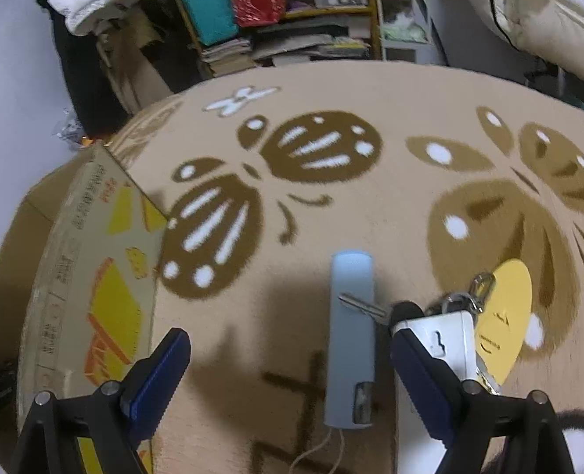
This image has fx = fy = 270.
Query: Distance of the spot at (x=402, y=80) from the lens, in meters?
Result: 0.312m
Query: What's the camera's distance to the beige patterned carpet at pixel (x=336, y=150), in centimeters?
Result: 24.6cm
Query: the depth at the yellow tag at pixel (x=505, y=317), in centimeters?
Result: 13.5cm
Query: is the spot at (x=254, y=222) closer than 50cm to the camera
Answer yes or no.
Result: yes
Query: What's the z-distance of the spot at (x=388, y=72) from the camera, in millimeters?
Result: 331mm
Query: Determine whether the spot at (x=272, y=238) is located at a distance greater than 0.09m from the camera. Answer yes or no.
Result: yes
